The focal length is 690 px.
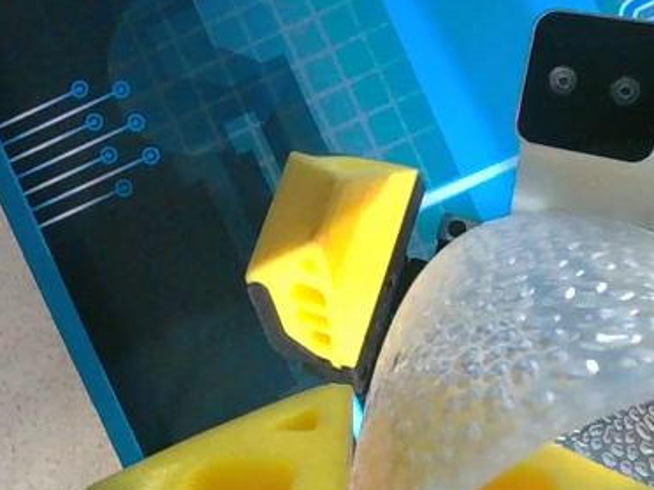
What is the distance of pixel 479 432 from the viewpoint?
0.203 ft

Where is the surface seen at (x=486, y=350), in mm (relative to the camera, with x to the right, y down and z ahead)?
(16, 11, 71)

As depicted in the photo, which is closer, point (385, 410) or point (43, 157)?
point (385, 410)

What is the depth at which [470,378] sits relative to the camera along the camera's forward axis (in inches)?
2.67

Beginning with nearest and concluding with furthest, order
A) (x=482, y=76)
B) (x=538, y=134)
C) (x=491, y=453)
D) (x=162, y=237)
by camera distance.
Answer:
1. (x=491, y=453)
2. (x=538, y=134)
3. (x=482, y=76)
4. (x=162, y=237)

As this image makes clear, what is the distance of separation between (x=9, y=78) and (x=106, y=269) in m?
0.22

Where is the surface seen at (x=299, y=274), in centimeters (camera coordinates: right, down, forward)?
(-0.6, 0.6, 15.3)

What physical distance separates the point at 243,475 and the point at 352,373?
0.11 meters

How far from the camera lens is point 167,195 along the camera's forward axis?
700mm

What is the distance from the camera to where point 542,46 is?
198 mm

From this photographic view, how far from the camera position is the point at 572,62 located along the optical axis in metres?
0.20

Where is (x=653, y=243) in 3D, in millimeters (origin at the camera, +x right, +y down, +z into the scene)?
(43, 0, 89)

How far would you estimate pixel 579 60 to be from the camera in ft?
0.64

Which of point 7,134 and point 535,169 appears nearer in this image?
point 535,169

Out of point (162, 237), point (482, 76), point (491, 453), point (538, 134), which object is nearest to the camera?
point (491, 453)

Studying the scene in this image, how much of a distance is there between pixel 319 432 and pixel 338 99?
2.029ft

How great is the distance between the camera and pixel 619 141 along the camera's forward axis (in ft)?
0.64

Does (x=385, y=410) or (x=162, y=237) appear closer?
(x=385, y=410)

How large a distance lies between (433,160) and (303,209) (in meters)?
0.54

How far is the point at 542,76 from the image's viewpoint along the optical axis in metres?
0.20

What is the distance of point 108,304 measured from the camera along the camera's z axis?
0.72 meters

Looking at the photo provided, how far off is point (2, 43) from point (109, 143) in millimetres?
152

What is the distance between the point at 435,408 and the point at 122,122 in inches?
26.73
